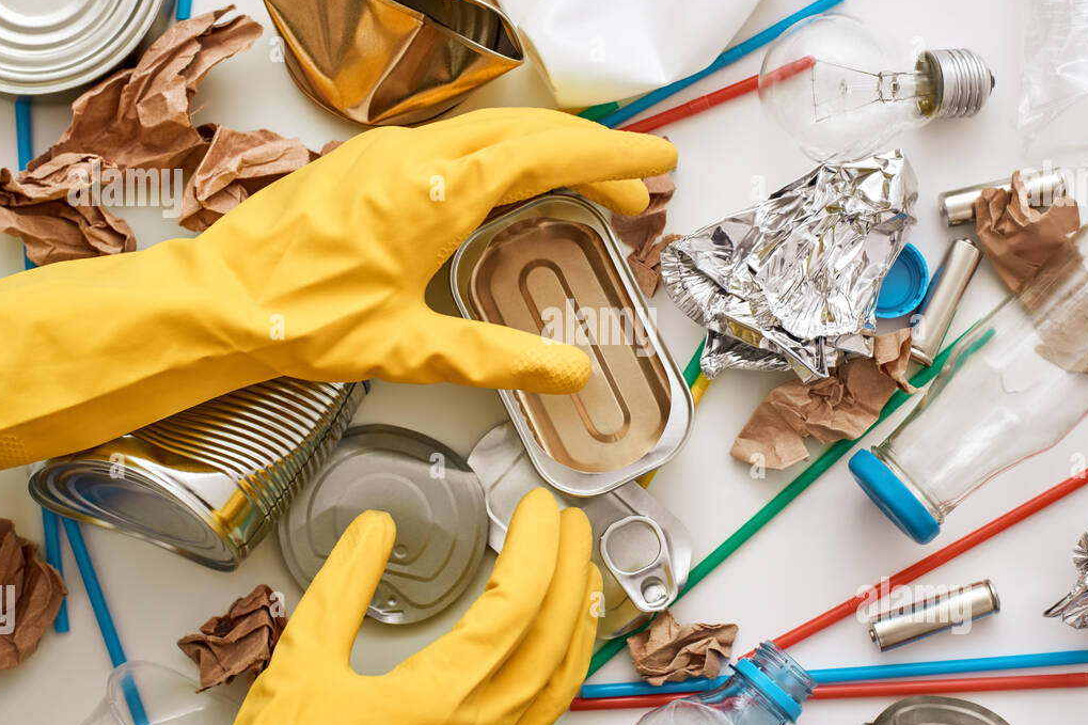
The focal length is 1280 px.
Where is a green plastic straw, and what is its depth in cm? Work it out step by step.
Location: (775, 499)
Endpoints: (586, 674), (961, 337)
Span in pixels = √((961 − 586)² + (674 − 337)²) = 504 px
Physical span ≈ 18.9 cm
Distance from the camera = focal length × physical span ÷ span in pixels = 1280 × 18.9 ÷ 504 = 48.0 cm
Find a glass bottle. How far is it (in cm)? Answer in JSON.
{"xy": [1067, 336], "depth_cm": 47.7}
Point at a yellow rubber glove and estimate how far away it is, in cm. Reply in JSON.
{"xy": [428, 689], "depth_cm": 41.5}
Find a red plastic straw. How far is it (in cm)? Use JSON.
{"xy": [931, 684], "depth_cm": 48.0}
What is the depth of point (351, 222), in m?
0.417
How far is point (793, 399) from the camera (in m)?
0.473
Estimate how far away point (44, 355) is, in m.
0.405
